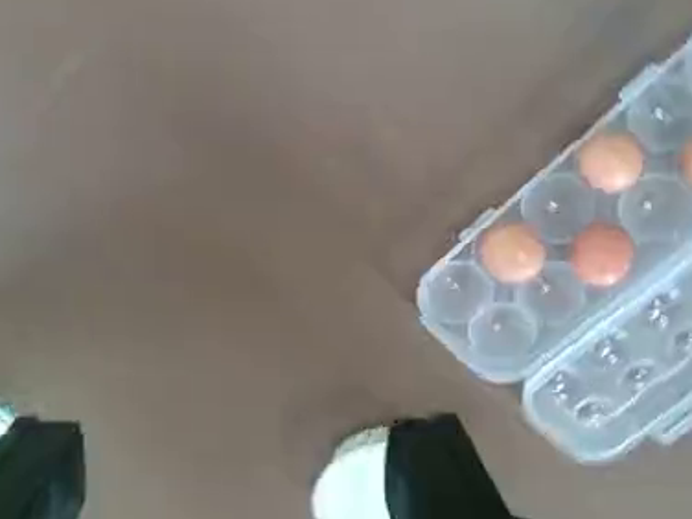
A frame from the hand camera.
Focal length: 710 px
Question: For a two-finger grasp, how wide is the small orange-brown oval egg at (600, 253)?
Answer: 4.0 cm

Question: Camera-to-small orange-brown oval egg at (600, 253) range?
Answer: 49.7 cm

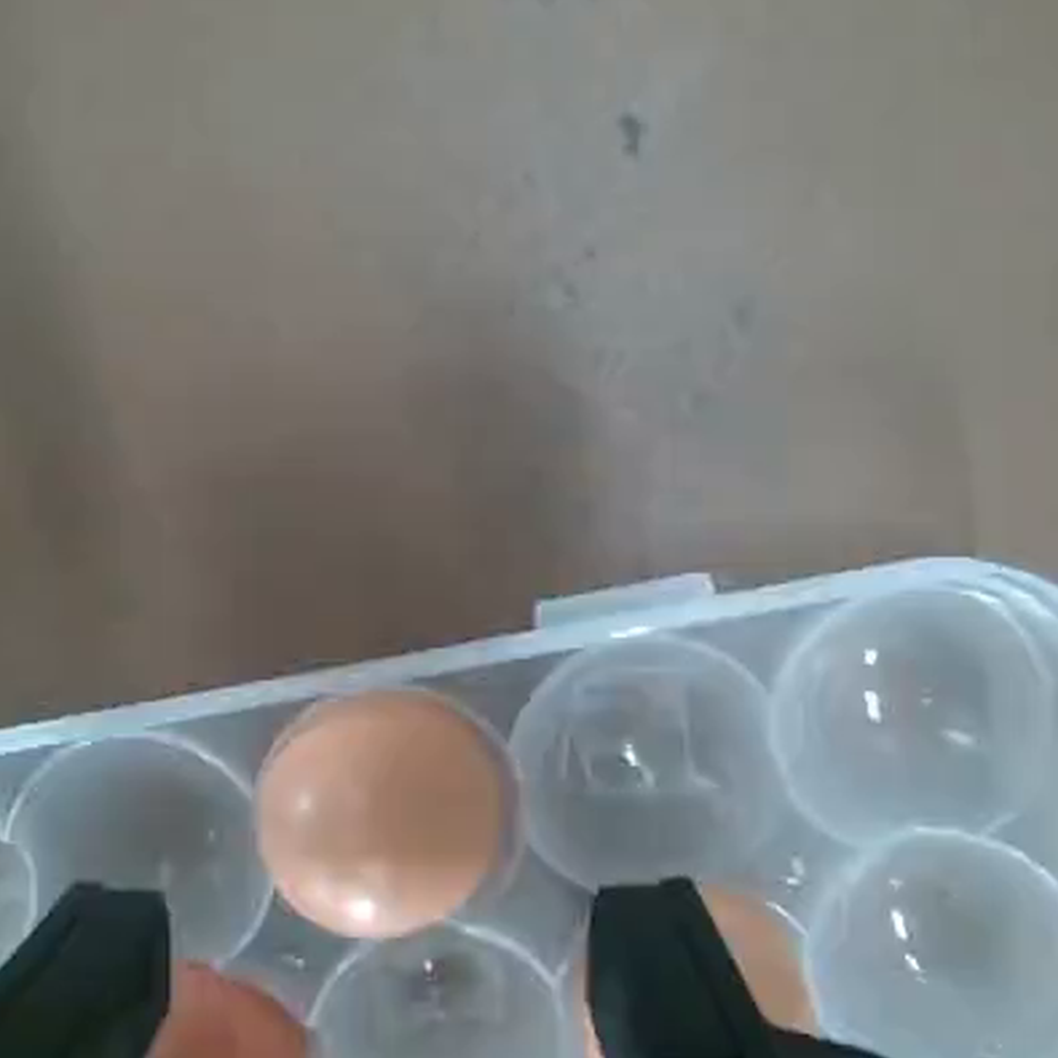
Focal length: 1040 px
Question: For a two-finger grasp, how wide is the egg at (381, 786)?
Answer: 4.3 cm

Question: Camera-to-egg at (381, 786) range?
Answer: 17.0 cm

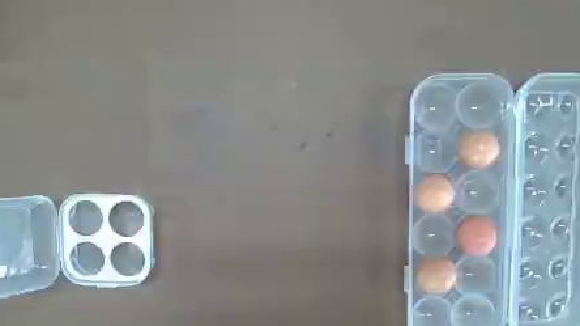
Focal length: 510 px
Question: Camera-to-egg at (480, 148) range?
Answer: 53.4 cm

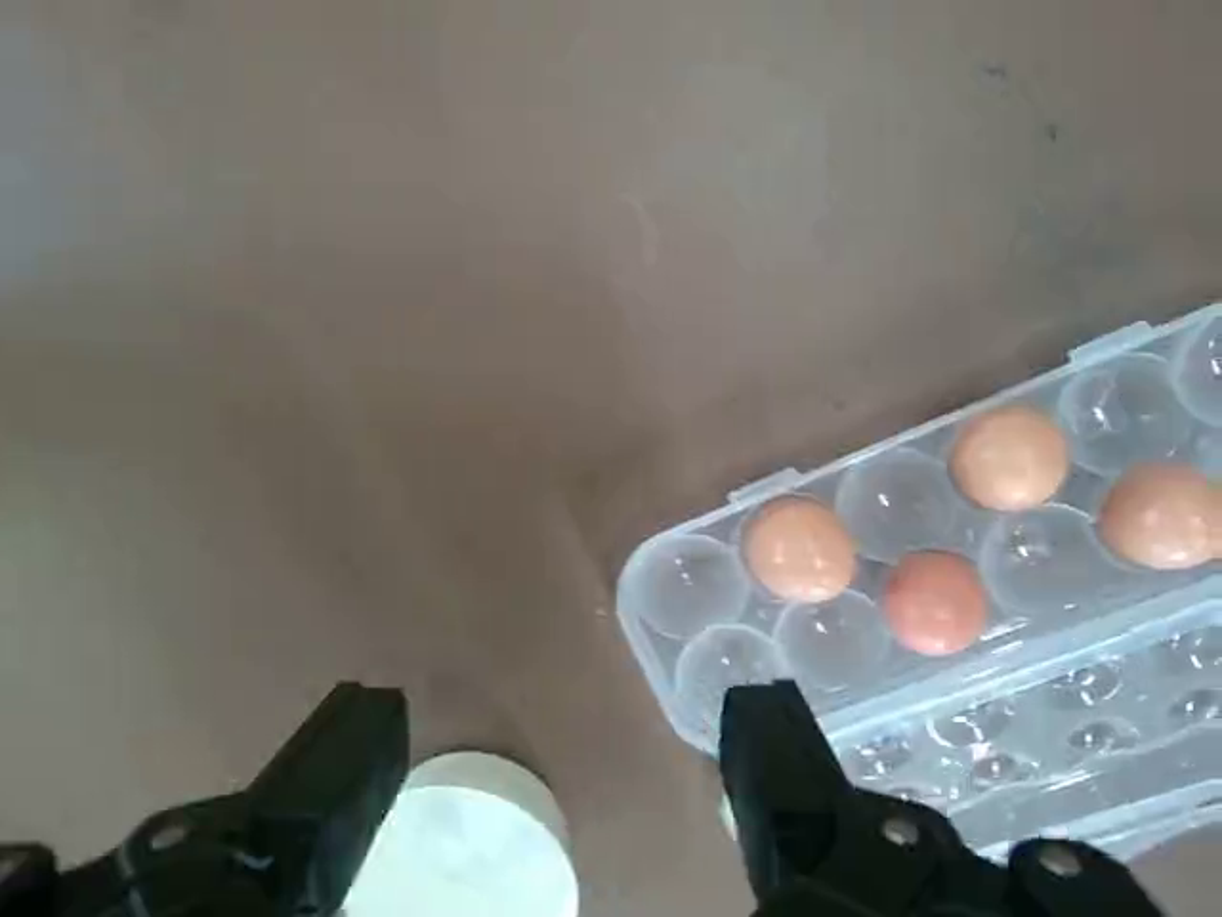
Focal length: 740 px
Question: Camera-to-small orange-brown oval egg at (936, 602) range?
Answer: 30.0 cm

